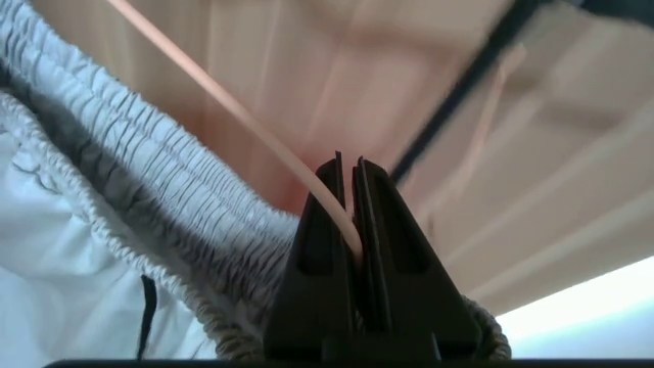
Prompt: Which is nearest the camera out of the spot at pixel [241, 80] and the spot at pixel [295, 127]? Answer in a sentence.
Response: That would be the spot at pixel [241, 80].

Prompt: How far off is the spot at pixel [213, 51] from whoever took this picture? Tell me briefly.
Response: 48.2 cm from the camera.

Prompt: what depth is the spot at pixel [239, 33] at
Tell me briefly.
Response: 46.2 cm.

Prompt: depth check: the spot at pixel [486, 16] beyond the spot at pixel [310, 94]? True or false?
Response: false

Prompt: What's the range from the camera to the spot at pixel [275, 47]? Answer in a sentence.
Response: The depth is 48.3 cm.

Prompt: How far is the spot at pixel [310, 94] to the spot at pixel [241, 80]? Tell me briefly.
Response: Roughly 11.2 cm.

